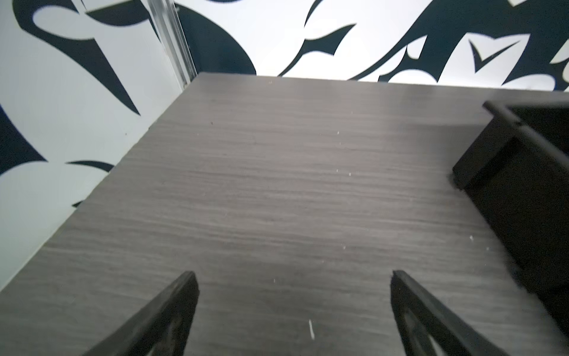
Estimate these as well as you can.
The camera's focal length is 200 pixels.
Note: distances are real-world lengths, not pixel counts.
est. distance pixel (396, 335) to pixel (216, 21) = 0.505 m
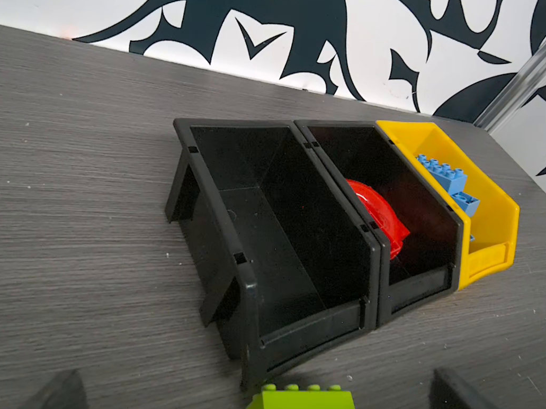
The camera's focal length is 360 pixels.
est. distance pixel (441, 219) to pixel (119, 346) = 0.300 m
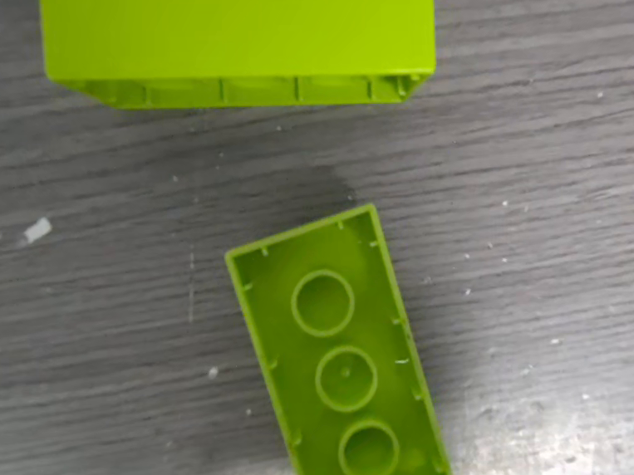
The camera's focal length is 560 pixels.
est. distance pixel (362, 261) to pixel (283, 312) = 0.019 m
